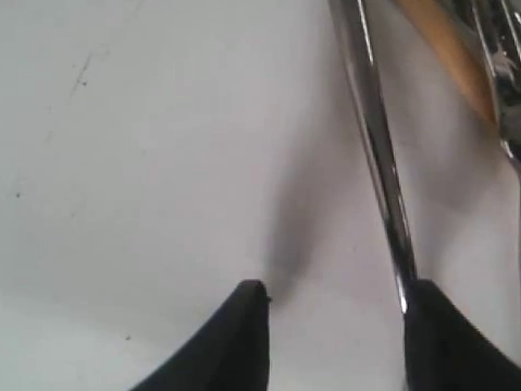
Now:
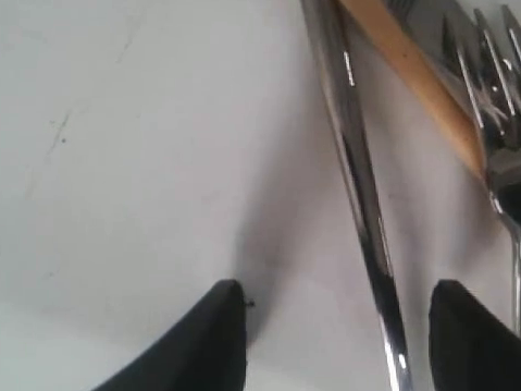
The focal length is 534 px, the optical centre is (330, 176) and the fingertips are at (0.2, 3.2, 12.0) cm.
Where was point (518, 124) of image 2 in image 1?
out of view
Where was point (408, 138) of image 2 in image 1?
[419, 86]
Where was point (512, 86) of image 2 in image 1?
out of view
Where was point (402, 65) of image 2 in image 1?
[417, 12]
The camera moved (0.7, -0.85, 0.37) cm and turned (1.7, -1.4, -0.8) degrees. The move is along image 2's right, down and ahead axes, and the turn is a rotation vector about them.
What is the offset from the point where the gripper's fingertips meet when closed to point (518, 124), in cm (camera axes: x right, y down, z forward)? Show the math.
Match in image 1: out of view, so can't triangulate
Estimated depth ≈ 12.0 cm
Right of the camera = (x − centre x) × depth ÷ focal length = (518 − 330) × 12.0 ÷ 534 = 4.2 cm
Down from the camera = (y − centre y) × depth ÷ focal length = (124 − 176) × 12.0 ÷ 534 = -1.2 cm
Offset = (right, down, depth) − fingertips = (4.2, -1.2, 12.0) − (0.2, 3.2, 12.0) = (4.0, -4.4, 0.0) cm
Between the fingers? no
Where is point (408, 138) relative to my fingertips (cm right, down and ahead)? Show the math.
Match in image 1: (419, 86)
Lens distortion: small
Corrected for the turn = (419, 86) rotated by (-1.7, 1.4, 0.8) degrees = (433, 103)
Disparity in y = 103 − 138 = -35 px
Pixels from centre = 103 − 176 = -73 px
Depth = (focal length × move down − pixels from centre × move ahead) ÷ disparity = (534 × (-0.85) − (-73) × 0.37) ÷ (-35) = (-453.9 − (-27.01)) ÷ (-35) = -426.89 ÷ (-35) = 12.2 cm
Right of the camera = (x − centre x) × depth ÷ focal length = (408 − 330) × 12.2 ÷ 534 = 1.8 cm
Down from the camera = (y − centre y) × depth ÷ focal length = (138 − 176) × 12.2 ÷ 534 = -0.9 cm
Offset = (right, down, depth) − fingertips = (1.8, -0.9, 12.2) − (0.2, 3.2, 12.0) = (1.6, -4.1, 0.2) cm
Between the fingers? no
